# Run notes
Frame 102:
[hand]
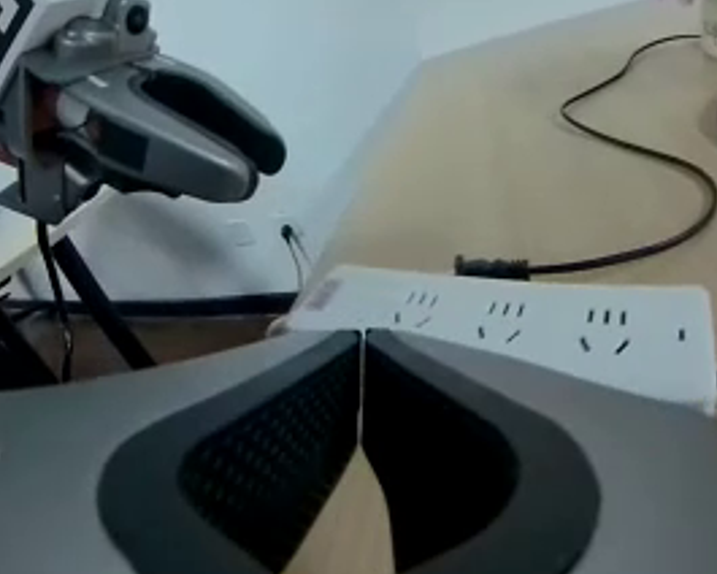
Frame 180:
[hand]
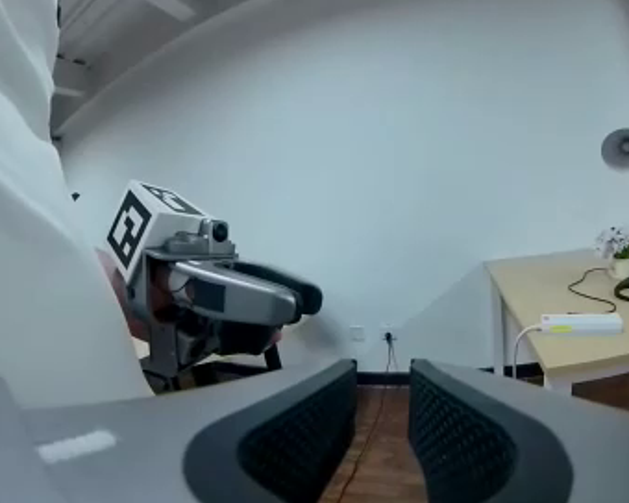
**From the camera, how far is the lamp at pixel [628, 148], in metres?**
0.418

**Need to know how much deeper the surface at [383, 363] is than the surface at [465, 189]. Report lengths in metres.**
0.409

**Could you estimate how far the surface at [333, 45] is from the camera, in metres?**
1.397

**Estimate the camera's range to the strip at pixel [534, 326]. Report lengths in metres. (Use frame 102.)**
0.176

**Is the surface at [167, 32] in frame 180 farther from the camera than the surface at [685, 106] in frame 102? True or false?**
True.

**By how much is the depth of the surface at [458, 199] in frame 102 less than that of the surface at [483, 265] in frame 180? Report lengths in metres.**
0.938

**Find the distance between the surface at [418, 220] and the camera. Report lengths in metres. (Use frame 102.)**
0.329

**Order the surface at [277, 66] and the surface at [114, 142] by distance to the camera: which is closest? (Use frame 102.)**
surface at [114, 142]

